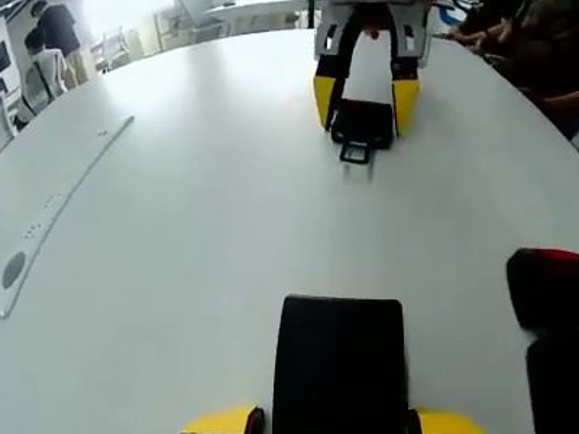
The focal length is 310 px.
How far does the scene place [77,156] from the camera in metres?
0.321

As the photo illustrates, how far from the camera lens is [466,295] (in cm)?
14.4

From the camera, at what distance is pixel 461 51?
51.7 cm

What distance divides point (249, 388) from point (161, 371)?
4.9cm

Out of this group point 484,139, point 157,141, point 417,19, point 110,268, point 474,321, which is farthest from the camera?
point 157,141

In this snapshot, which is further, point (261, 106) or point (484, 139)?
point (261, 106)

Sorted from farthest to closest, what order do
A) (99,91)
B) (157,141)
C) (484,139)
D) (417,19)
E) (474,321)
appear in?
(99,91), (157,141), (484,139), (417,19), (474,321)

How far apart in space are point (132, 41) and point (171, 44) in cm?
53.5

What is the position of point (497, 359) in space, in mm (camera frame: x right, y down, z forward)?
(103, 69, 116)

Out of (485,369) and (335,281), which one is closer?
(485,369)

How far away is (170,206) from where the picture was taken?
221 millimetres

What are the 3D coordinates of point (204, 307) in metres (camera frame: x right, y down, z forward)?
(-0.047, 0.048, 0.158)

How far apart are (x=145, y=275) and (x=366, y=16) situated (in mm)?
289

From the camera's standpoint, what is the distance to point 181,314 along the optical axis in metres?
0.156

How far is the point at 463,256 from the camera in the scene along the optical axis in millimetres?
162

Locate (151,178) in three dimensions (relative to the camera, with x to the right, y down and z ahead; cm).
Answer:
(-12.2, -3.7, 25.1)

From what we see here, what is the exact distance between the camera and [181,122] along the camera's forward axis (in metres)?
0.323

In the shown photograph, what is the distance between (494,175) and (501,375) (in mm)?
170

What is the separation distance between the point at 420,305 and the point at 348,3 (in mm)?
264

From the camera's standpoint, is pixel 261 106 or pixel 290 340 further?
pixel 261 106

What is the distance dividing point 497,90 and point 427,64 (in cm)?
12.0

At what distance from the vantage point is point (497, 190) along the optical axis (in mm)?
202

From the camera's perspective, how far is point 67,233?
0.220 meters
